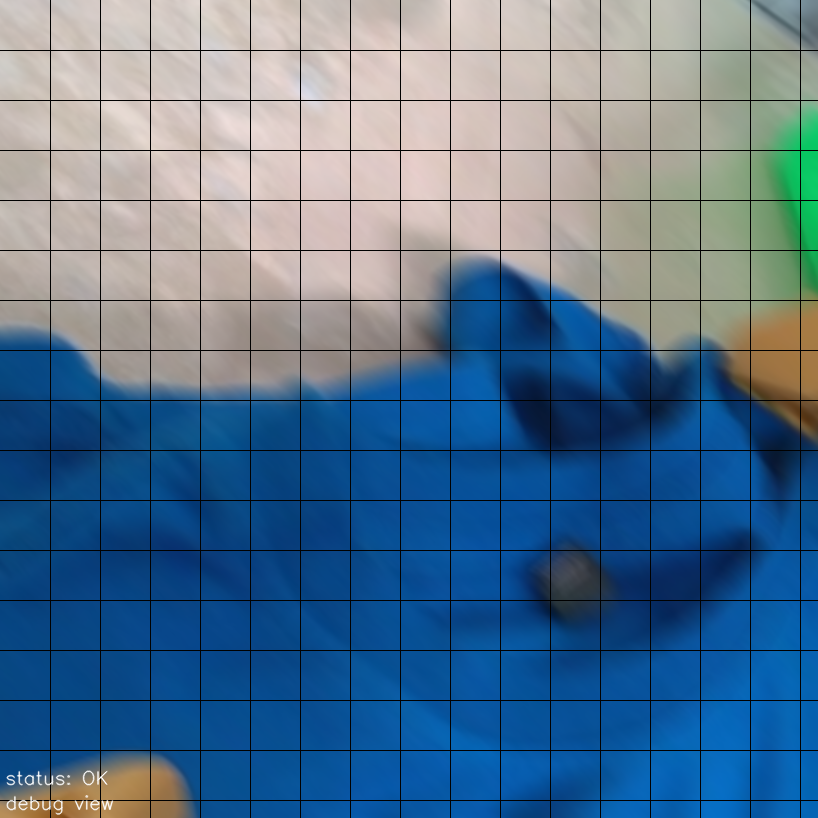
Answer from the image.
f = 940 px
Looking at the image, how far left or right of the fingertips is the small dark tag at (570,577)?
Right: 16 millimetres
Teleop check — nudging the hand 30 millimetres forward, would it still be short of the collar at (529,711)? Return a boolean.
True
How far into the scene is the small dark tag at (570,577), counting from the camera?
219 millimetres
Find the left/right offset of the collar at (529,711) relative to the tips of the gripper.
Right: 6 millimetres
